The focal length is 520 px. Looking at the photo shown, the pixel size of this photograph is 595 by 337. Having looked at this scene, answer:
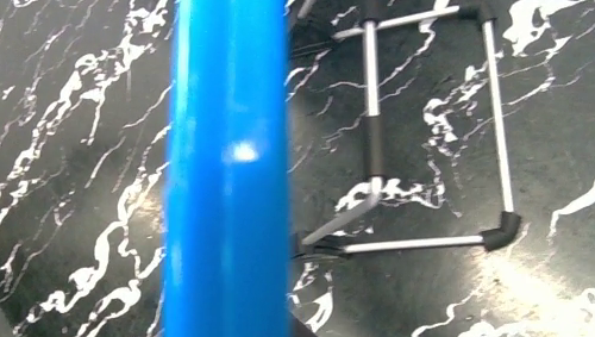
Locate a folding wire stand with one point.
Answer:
(431, 160)

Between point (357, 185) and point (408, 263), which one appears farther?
point (357, 185)

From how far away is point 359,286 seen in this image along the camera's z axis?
0.32 metres

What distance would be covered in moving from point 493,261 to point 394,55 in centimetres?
14.9

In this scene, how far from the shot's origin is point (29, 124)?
18.31 inches

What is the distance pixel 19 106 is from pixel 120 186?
16.2 cm

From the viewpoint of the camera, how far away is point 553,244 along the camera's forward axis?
0.951 feet

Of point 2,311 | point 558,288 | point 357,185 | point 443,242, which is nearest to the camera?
point 558,288

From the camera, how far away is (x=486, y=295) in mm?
292

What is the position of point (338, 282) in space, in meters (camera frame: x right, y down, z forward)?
(0.025, 0.072, 0.322)

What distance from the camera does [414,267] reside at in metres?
0.31

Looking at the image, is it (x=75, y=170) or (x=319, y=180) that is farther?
(x=75, y=170)

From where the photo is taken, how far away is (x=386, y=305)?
30.8cm

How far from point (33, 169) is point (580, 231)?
1.377ft

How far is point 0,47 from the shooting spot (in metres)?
0.52

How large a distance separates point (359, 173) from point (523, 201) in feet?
0.32

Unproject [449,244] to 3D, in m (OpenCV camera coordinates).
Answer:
(0.087, 0.045, 0.307)

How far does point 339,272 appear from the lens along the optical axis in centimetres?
32.4
